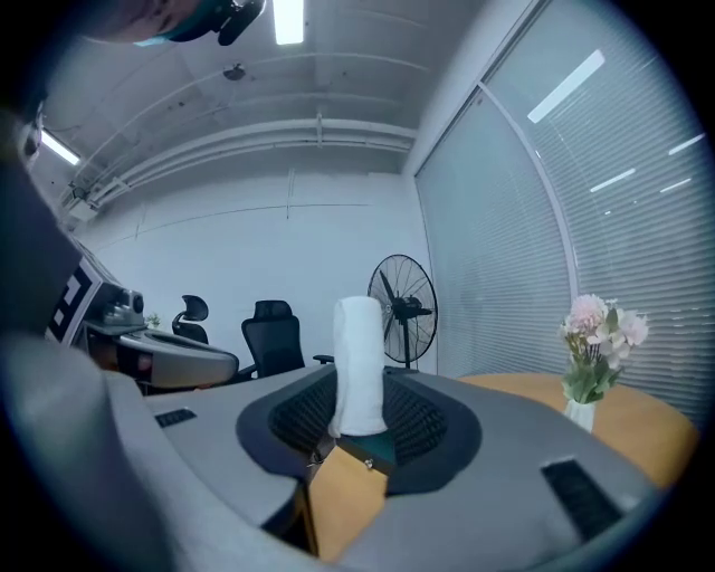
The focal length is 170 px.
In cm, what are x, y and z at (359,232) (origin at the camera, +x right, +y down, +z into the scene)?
(3.2, -53.3, 176.8)

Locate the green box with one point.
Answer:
[374,449]

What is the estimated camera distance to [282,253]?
1630 mm

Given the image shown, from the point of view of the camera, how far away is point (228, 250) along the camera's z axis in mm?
1544

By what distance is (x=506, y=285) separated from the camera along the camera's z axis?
2.512 feet

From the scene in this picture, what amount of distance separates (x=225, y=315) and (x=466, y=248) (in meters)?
2.25

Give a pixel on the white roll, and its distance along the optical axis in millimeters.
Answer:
[360,363], 100 millimeters

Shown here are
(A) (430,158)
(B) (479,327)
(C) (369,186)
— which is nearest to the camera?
(B) (479,327)

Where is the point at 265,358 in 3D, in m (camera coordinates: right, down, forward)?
(-0.743, 0.620, 1.215)

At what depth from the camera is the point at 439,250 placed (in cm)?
139.2

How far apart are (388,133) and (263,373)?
2565 mm

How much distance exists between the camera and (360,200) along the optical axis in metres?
1.83

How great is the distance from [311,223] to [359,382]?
1821 millimetres

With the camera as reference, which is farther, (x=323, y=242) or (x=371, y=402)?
(x=323, y=242)

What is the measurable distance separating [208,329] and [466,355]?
7.913 feet

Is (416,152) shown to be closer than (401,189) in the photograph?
Yes

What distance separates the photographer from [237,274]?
1.53 m

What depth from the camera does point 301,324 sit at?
158.1 centimetres

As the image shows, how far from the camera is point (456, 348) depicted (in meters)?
1.18
